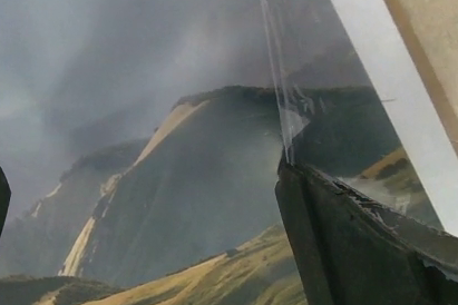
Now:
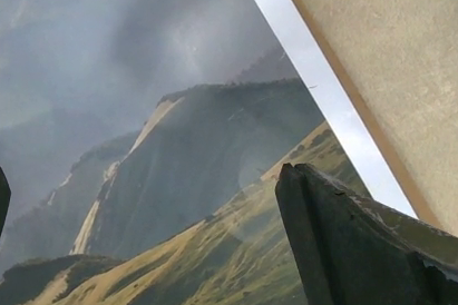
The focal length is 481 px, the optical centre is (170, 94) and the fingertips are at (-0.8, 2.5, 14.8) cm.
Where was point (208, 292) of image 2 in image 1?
out of view
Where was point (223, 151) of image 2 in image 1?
[255, 174]
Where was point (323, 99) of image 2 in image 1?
[402, 117]
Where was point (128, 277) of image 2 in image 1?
out of view
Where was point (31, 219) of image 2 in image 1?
[13, 232]
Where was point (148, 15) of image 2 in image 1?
out of view
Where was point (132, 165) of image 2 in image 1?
[136, 179]
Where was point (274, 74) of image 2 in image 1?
[336, 79]
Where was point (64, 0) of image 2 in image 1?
out of view
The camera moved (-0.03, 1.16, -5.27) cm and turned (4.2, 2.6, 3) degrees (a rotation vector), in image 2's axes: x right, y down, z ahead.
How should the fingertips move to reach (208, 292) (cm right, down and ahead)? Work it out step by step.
Same point in image 1: out of view, so can't triangulate
Depth ≈ 24.0 cm
Right of the camera = (x - centre x) × depth / focal length = (208 - 170) × 24.0 / 481 = 1.9 cm
Down from the camera = (y - centre y) × depth / focal length = (292 - 94) × 24.0 / 481 = 9.9 cm
Offset = (right, down, depth) - fingertips = (1.9, 9.9, 24.0) - (-0.8, 2.5, 14.8) = (2.7, 7.4, 9.2) cm
Between the fingers? no
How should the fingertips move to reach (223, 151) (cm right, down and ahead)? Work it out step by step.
Same point in image 1: (255, 174)
Lens distortion: small
Without the rotation = (255, 174) rotated by (-4.2, -2.6, -3) degrees = (239, 206)
Disparity in y = 206 - 151 = 55 px
Pixels from centre = 206 - 94 = 112 px
Depth = (focal length × move down - pixels from centre × move ahead) / disparity = (481 × 1.16 - 112 × (-5.27)) / 55 = (557.96 - (-590.24)) / 55 = 1148.2 / 55 = 20.9 cm
Right of the camera = (x - centre x) × depth / focal length = (223 - 170) × 20.9 / 481 = 2.3 cm
Down from the camera = (y - centre y) × depth / focal length = (151 - 94) × 20.9 / 481 = 2.5 cm
Offset = (right, down, depth) - fingertips = (2.3, 2.5, 20.9) - (-0.8, 2.5, 14.8) = (3.1, 0.0, 6.1) cm
Between the fingers? no
